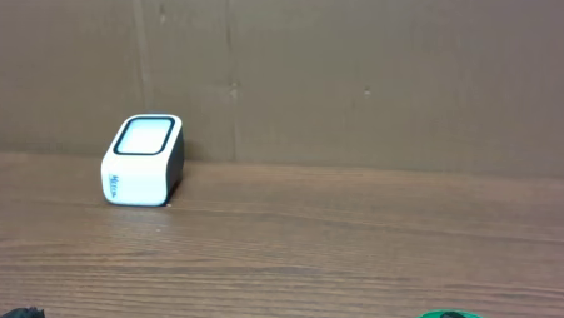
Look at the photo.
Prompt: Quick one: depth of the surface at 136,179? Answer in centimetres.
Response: Its depth is about 50.0 centimetres.

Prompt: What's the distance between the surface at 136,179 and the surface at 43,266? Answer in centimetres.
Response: Estimated: 15.1 centimetres.

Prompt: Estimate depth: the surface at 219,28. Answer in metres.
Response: It's roughly 0.579 metres from the lens.

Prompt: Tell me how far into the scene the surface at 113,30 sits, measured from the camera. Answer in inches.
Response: Roughly 23.7 inches from the viewpoint.

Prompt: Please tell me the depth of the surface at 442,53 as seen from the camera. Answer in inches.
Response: Looks like 21.8 inches.

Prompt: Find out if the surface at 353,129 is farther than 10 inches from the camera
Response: yes

